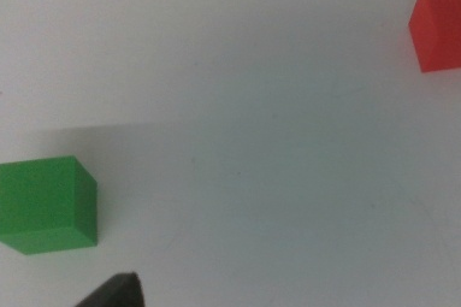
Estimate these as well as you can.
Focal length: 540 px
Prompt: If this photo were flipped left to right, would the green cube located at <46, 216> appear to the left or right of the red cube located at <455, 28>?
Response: right

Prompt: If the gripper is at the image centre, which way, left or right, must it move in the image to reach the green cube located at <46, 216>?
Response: left

